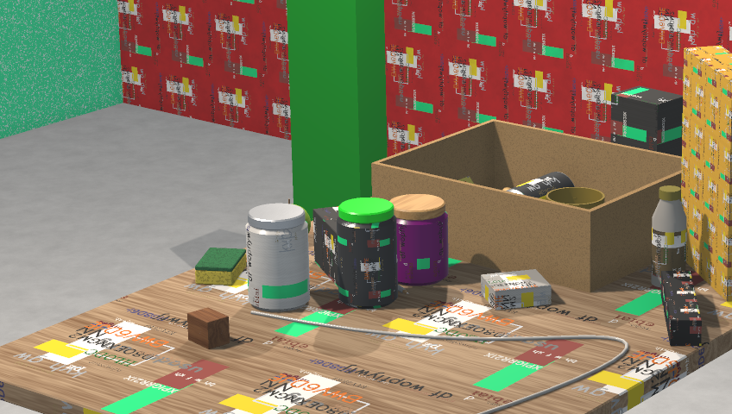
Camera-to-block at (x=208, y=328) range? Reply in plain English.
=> The block at (x=208, y=328) sits about 3.1 m away.
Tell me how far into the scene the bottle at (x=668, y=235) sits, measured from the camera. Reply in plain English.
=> Roughly 3.3 m from the viewpoint.
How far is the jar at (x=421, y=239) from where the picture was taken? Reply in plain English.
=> Roughly 3.3 m from the viewpoint.
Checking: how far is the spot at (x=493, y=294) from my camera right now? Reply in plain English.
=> That's 3.2 m.
